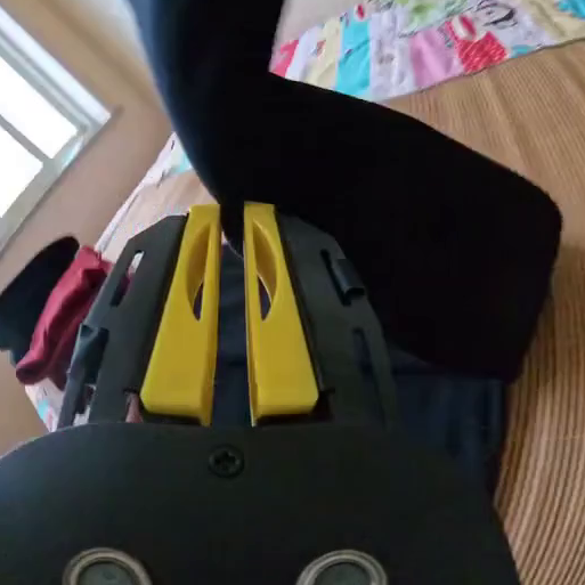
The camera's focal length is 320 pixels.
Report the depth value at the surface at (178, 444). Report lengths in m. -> That's 0.052 meters.
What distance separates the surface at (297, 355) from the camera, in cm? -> About 7.6 centimeters from the camera.
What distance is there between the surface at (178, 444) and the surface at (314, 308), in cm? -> I get 4.6 centimeters.
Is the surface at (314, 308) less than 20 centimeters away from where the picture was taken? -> yep
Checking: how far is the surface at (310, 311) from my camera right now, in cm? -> Estimated at 8.3 centimeters.
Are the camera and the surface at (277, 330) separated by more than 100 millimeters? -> nope
